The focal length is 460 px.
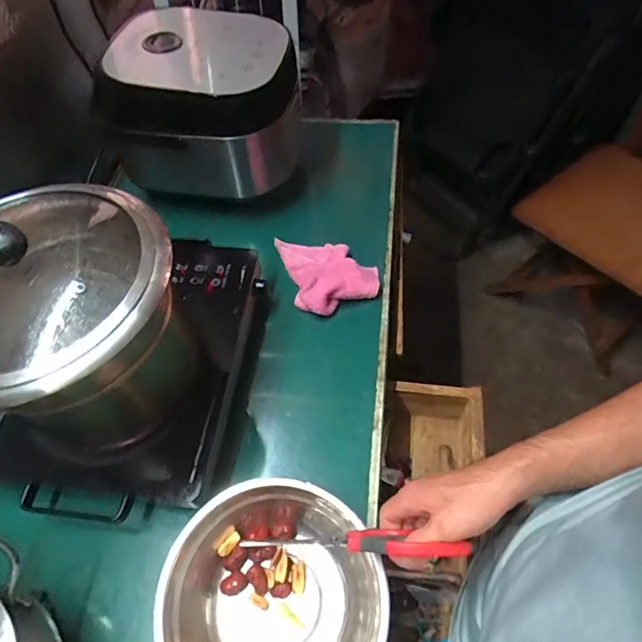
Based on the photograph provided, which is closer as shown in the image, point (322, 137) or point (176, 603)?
point (176, 603)

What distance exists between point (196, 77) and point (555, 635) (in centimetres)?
131.7

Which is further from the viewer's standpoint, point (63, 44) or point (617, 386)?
point (617, 386)

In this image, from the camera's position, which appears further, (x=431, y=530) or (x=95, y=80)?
(x=95, y=80)

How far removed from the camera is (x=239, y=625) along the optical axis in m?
0.509

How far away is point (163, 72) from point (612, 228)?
1310 millimetres

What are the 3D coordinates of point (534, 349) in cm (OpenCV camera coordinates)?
(87.5, 11.9, 190.1)

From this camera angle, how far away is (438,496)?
402 mm

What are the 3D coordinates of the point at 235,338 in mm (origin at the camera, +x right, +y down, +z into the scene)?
(-129, 26, 685)

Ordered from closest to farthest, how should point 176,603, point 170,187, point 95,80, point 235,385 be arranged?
point 176,603 → point 235,385 → point 95,80 → point 170,187

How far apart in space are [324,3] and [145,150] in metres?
1.097

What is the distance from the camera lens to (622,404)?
15.40 inches

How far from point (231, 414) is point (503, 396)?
1.278m

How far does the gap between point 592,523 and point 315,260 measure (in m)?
0.561

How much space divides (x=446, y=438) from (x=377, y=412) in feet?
0.661

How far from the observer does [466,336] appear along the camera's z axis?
78.40 inches

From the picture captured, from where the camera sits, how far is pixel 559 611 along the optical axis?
11.90 inches

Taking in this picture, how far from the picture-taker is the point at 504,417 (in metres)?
1.689

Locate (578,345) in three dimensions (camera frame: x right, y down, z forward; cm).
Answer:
(101.6, 9.7, 183.2)

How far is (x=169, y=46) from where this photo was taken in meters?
0.778

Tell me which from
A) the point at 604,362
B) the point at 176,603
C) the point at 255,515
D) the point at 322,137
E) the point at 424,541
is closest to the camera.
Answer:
the point at 424,541

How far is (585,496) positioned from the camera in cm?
38.8

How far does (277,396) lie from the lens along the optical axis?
2.177ft
